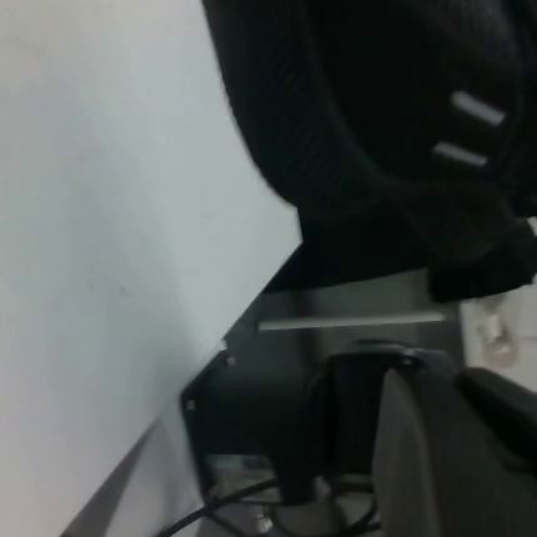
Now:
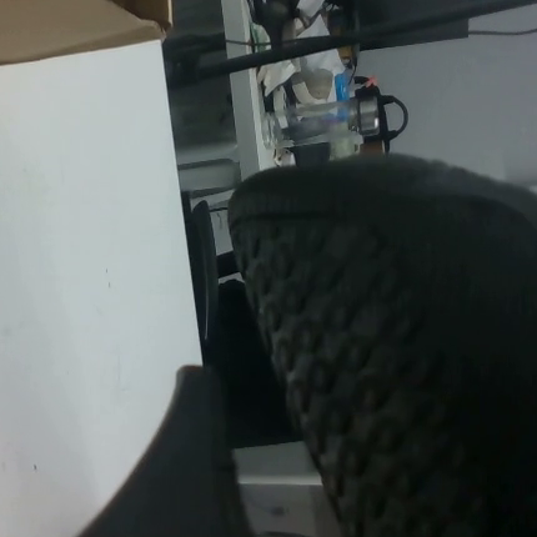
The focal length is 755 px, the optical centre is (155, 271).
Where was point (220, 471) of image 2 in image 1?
on the gripper
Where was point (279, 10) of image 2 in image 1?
out of view
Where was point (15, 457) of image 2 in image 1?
[103, 278]
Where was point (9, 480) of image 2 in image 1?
[99, 299]
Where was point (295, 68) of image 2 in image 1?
out of view
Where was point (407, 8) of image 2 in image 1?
out of view
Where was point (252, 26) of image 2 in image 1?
out of view
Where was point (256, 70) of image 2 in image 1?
out of view
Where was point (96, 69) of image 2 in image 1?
out of view
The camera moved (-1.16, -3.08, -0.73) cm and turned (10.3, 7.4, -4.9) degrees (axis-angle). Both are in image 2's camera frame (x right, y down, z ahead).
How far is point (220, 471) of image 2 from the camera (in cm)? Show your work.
In image 1: it moves with the camera, so can't triangulate
Estimated depth: about 8.2 cm
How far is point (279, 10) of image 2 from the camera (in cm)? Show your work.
In image 1: out of view, so can't triangulate
Estimated depth: about 168.4 cm
